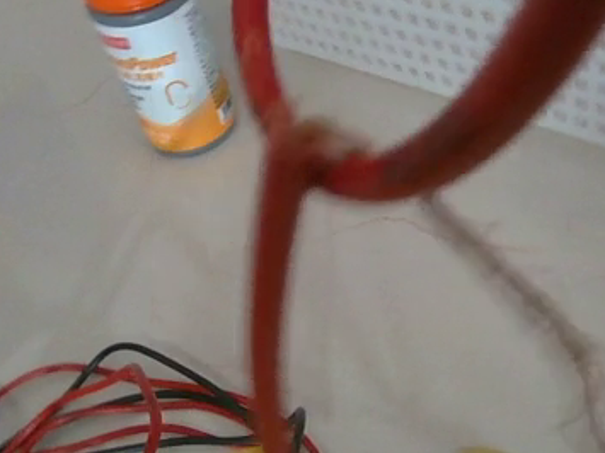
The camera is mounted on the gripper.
From the viewpoint of this photo, the orange-capped bottle at column 157, row 38 is 323 mm away.
The camera sees the spot at column 428, row 305 at a depth of 284 mm.
Measured point to point, the spot at column 236, row 125 and the spot at column 380, row 5 are 115 mm apart.
Taking depth into account, the orange-capped bottle at column 157, row 38 and the spot at column 428, row 305 are 177 mm apart.
Seen from the camera, the spot at column 380, row 5 lies at a depth of 317 mm.
The real-world distance between the spot at column 389, row 62 and the spot at column 21, row 150 is approximately 222 mm.
